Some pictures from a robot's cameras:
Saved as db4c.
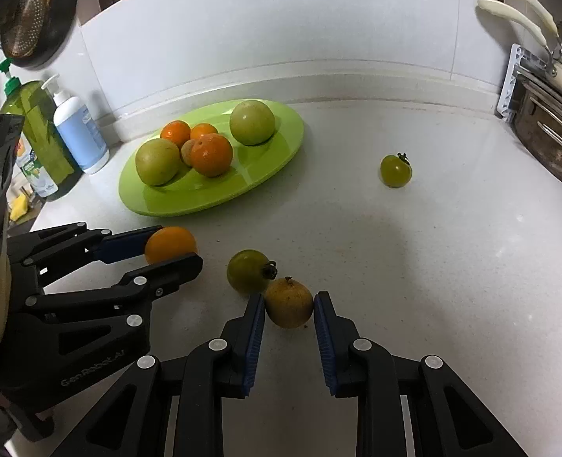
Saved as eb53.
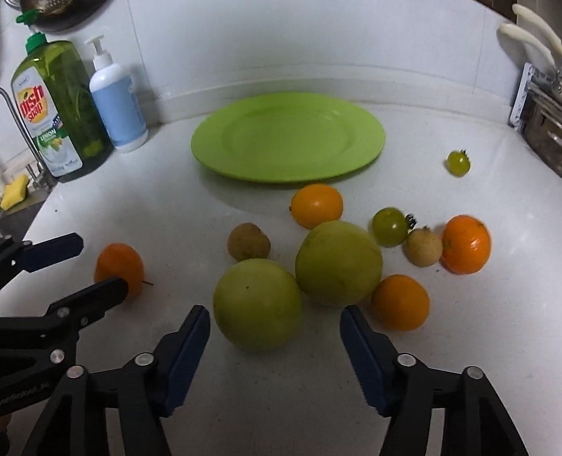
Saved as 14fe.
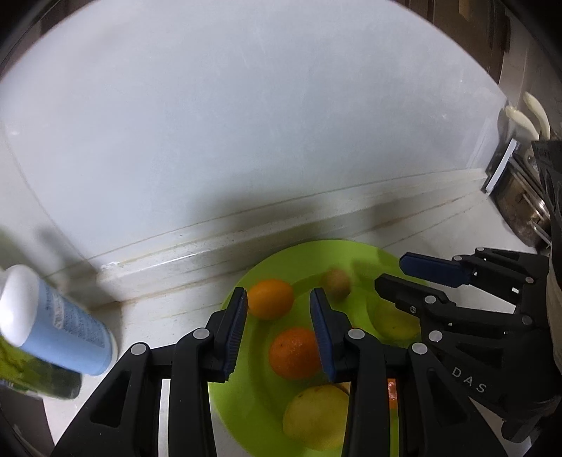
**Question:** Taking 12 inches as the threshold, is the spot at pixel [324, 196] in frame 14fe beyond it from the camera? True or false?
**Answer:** false

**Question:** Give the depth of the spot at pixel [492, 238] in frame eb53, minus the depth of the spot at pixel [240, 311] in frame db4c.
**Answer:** 1.1 inches

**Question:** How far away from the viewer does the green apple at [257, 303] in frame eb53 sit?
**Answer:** 4.3 inches

